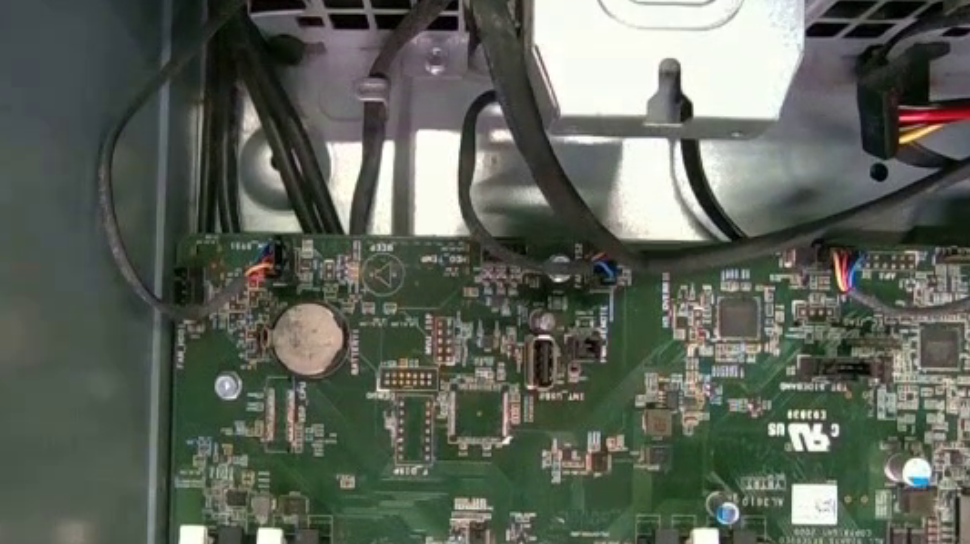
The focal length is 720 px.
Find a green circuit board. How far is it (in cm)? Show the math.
Location: (494, 424)
Edge pixels: (171, 490), (955, 500)
Size in pixels = √((955 - 171)² + (500 - 490)²) = 784 px
Real size ≈ 22.5 cm
Depth = focal length · real size / size in pixels = 720 · 22.5 / 784 = 20.7 cm
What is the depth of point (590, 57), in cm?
12.6
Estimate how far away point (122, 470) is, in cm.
18.4
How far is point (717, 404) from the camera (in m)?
0.21
